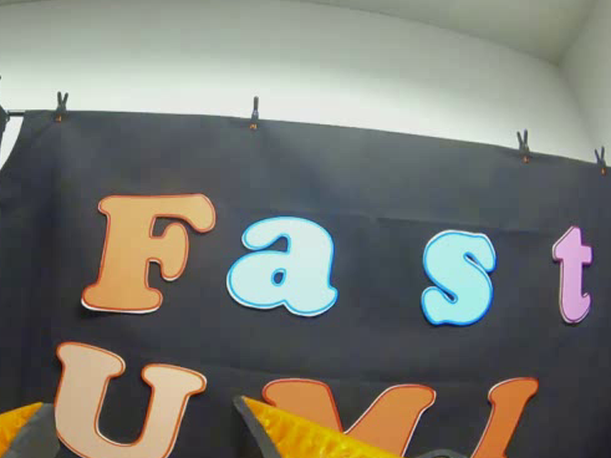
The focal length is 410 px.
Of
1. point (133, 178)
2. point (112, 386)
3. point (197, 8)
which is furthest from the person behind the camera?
point (197, 8)

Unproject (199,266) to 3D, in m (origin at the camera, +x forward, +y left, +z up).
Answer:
(0.755, 0.203, -0.085)

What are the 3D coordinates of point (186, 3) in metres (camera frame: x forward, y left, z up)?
(1.569, 0.464, 1.227)

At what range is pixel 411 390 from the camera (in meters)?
0.685

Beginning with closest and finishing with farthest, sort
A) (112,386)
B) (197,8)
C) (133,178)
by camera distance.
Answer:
(112,386), (133,178), (197,8)

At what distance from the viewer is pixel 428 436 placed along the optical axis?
2.185ft

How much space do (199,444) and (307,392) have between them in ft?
0.765

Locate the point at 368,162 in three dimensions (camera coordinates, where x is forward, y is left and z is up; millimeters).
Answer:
(849, -144, 155)

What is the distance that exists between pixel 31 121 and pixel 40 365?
0.717 metres

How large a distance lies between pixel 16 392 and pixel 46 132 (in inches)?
29.08

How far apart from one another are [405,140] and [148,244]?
0.623 meters

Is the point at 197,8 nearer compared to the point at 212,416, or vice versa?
the point at 212,416

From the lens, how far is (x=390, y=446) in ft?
2.150

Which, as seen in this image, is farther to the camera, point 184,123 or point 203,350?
point 184,123

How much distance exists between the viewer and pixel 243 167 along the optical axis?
2.747 feet

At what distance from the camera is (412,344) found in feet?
2.337

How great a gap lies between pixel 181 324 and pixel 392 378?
423 millimetres

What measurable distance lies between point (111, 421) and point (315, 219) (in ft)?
1.986

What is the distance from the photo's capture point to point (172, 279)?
2.436 feet

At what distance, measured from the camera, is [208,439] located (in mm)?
650

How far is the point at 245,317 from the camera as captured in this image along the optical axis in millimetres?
726

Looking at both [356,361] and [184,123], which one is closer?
[356,361]

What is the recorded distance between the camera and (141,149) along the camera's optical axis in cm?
82.8
